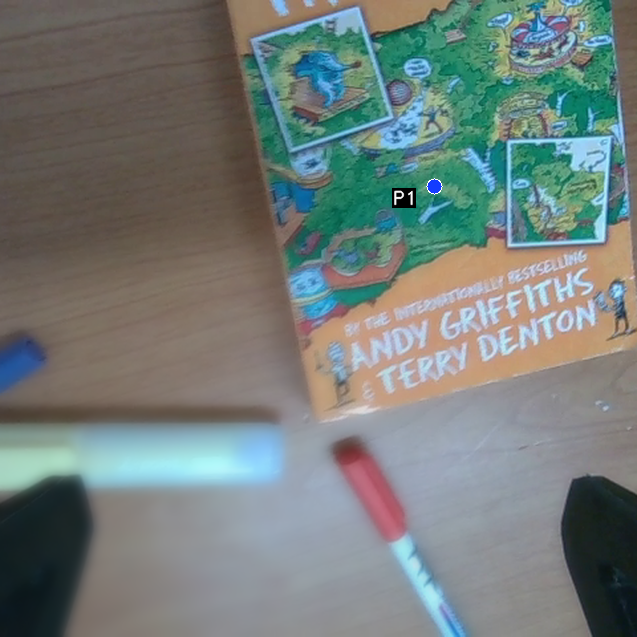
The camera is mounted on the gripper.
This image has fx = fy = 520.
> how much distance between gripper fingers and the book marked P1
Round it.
5 inches
